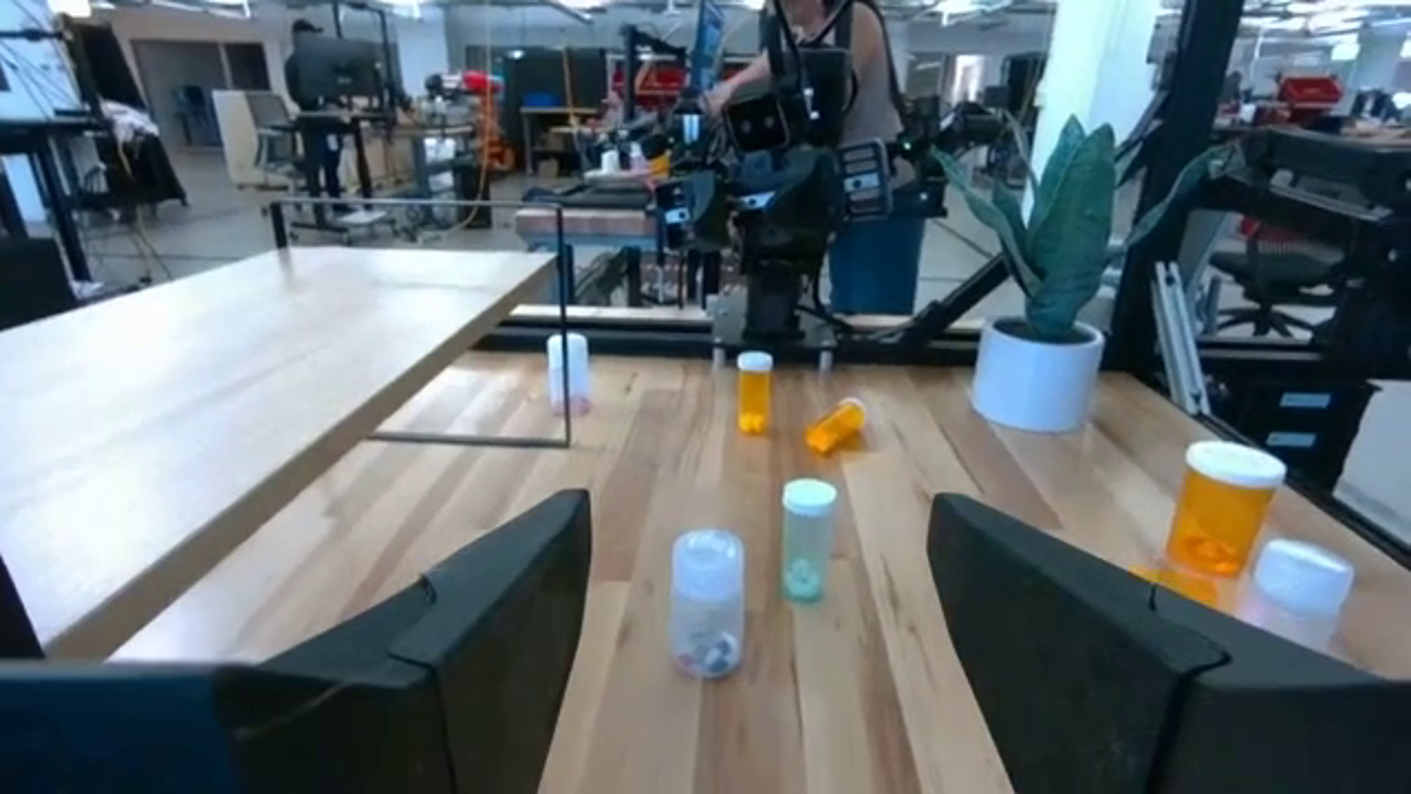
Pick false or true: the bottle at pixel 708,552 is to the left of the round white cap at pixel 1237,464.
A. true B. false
A.
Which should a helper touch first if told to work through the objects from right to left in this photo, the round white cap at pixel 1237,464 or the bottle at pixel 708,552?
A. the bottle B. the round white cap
B.
